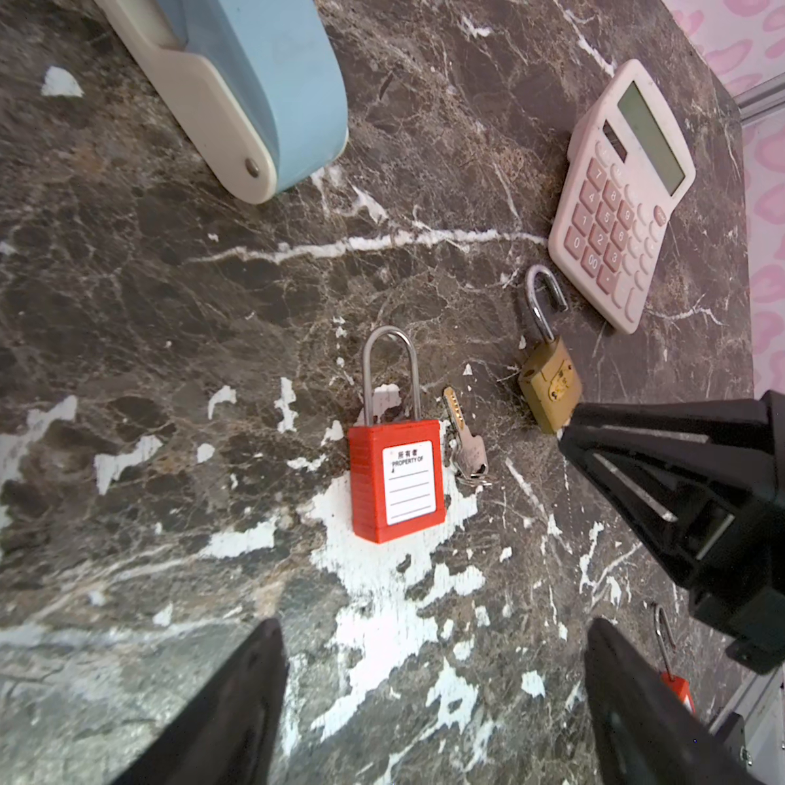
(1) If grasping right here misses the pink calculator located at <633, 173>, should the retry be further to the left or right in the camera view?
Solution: Right
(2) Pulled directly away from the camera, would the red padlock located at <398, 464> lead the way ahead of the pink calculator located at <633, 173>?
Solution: No
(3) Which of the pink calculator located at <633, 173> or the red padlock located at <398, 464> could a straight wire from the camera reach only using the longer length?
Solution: The pink calculator
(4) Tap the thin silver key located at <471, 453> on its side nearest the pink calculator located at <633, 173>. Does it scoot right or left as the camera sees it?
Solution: Left
